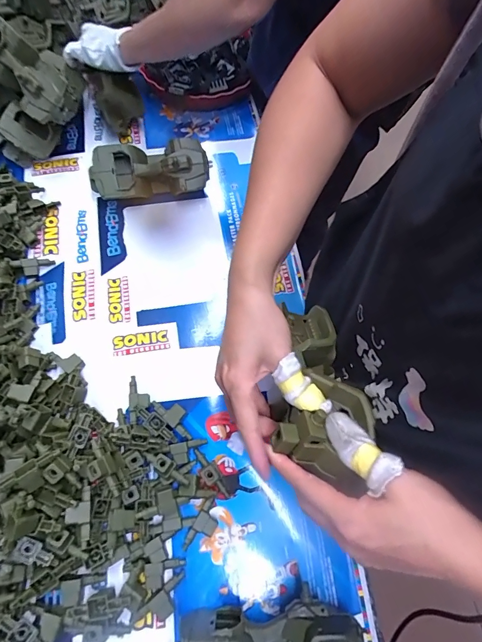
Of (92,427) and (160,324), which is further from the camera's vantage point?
(160,324)

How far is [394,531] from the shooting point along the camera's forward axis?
0.218 m

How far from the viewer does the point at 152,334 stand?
527 millimetres

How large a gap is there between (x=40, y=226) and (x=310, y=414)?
517 millimetres

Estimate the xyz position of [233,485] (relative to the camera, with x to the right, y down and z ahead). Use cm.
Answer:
(-0.9, 20.0, 45.5)

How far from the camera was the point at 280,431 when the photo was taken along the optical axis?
0.276 m

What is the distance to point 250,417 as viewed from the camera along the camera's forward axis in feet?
0.894

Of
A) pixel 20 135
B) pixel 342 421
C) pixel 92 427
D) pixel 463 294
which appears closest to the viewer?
pixel 463 294

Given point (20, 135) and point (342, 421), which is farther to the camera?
point (20, 135)

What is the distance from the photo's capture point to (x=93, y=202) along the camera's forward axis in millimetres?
609

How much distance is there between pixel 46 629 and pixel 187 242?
0.559 metres

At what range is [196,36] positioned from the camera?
0.493 metres

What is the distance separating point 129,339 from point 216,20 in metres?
0.422

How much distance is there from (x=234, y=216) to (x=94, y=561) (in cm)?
50.5

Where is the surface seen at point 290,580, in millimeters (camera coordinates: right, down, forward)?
(56, 293, 422)

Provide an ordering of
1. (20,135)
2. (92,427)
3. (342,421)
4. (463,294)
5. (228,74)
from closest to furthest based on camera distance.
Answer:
(463,294) < (342,421) < (92,427) < (20,135) < (228,74)

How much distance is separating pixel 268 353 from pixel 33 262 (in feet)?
1.377

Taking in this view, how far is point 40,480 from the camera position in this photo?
39.0 centimetres

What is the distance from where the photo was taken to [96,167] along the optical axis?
0.563 meters

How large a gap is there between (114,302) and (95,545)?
1.004 feet

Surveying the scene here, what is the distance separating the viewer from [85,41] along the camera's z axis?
1.859 ft

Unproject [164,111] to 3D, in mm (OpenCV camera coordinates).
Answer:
(-145, -396, 706)

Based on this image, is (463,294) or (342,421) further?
(342,421)
